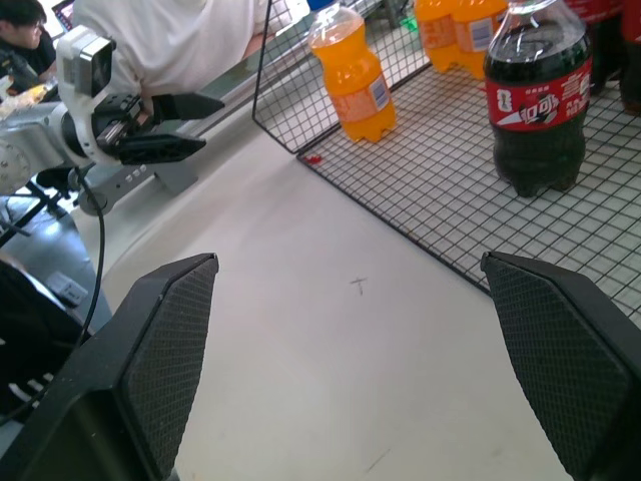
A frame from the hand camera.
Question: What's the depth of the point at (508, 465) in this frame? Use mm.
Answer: Around 194 mm

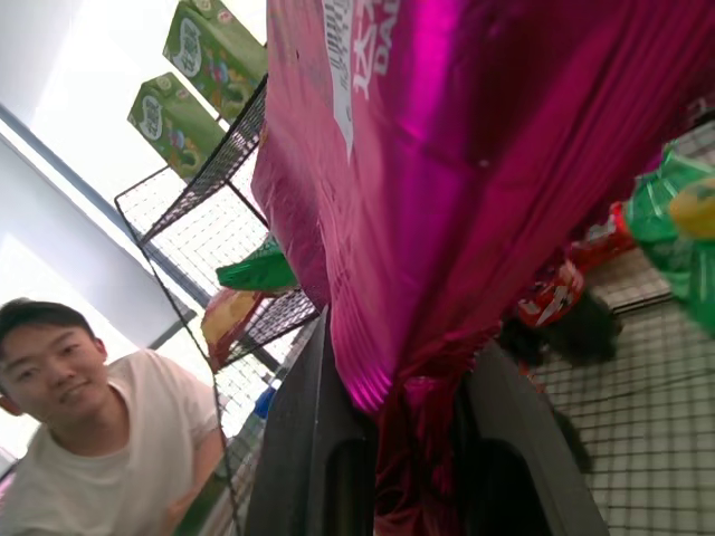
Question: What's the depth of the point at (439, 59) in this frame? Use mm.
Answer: Around 43 mm

